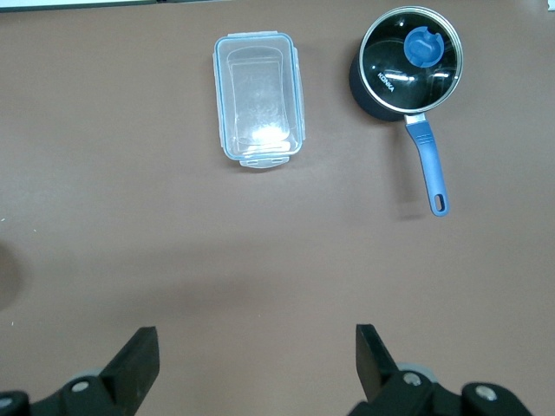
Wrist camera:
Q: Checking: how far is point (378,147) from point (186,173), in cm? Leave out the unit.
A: 36.5
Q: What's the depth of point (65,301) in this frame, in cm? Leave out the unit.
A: 62.5
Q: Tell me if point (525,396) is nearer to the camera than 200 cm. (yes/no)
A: Yes.
